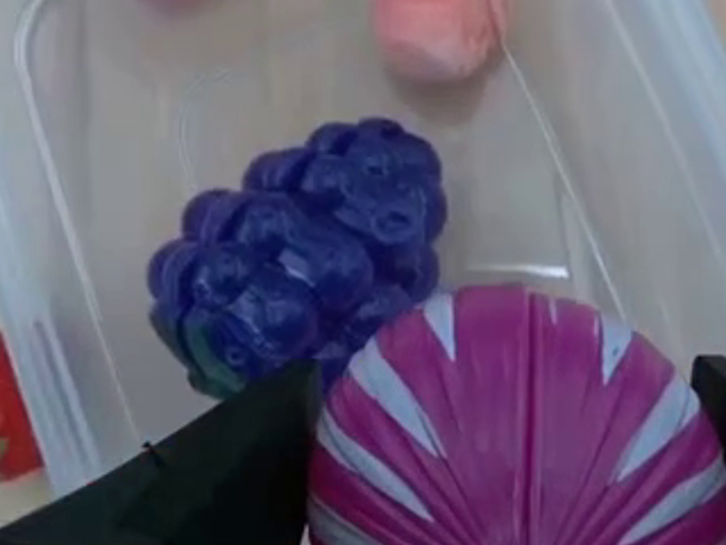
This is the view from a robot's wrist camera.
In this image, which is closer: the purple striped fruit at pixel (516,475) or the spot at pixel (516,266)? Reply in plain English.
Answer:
The purple striped fruit at pixel (516,475) sits closer.
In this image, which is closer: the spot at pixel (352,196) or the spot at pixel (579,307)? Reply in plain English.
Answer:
The spot at pixel (579,307) sits closer.
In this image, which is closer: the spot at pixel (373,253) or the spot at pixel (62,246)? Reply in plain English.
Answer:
The spot at pixel (373,253) sits closer.
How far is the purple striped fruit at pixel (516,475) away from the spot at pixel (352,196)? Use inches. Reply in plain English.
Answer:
The distance is about 2.6 in.
